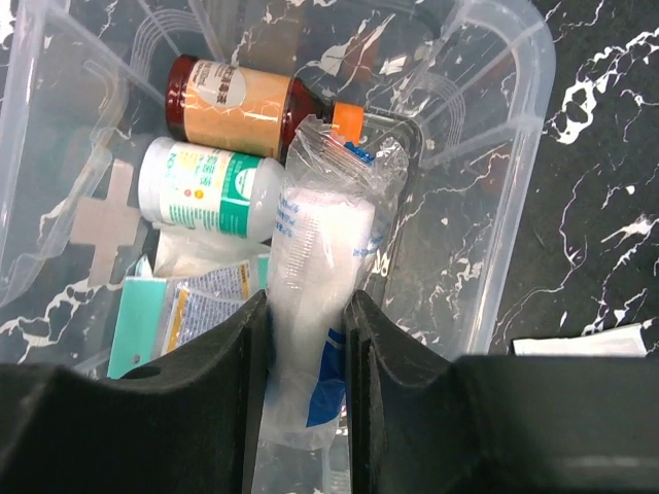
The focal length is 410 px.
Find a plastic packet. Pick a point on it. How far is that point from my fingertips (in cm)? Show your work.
Where the fingertips would meet: pixel (308, 296), depth: about 14.9 cm
Plastic packet: pixel (335, 196), depth: about 12.5 cm
Ahead = object depth - fingertip depth = 12.5 - 14.9 = -2.4 cm
Right of the fingertips: about 1.0 cm
Down from the fingertips: about -3.4 cm
Distance = sqrt(ahead^2 + right^2 + down^2) = sqrt((-2.4)^2 + 1.0^2 + (-3.4)^2) = 4.3 cm
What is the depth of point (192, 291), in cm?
20.6
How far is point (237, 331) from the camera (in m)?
0.097
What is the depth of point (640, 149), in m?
0.261
